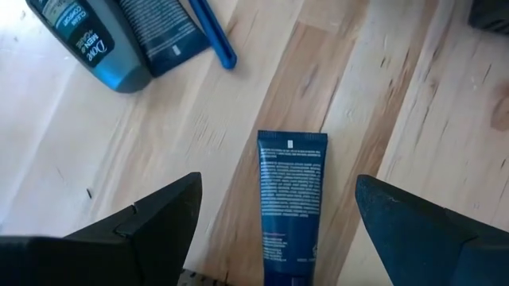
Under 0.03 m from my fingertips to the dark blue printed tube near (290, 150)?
no
